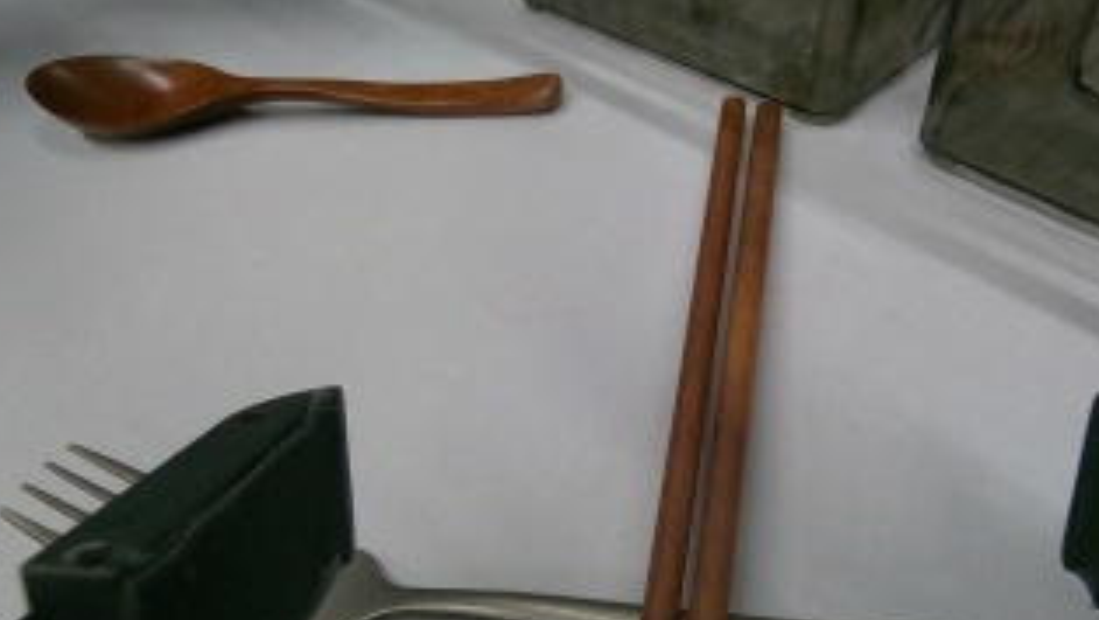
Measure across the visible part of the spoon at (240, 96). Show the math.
True span ≈ 17.8 cm
Opposite edges: (33, 96), (558, 96)
Span in pixels = 558 - 33 = 525 px
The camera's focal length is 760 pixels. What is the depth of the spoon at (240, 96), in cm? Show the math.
Distance from the camera = focal length · true span / span in pixels = 760 · 17.8 / 525 = 25.8 cm
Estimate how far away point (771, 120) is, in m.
0.219
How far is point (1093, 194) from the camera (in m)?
0.180
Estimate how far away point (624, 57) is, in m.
0.263
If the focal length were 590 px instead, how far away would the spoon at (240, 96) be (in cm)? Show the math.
Distance from the camera = focal length · true span / span in pixels = 590 · 17.8 / 525 = 20.0 cm
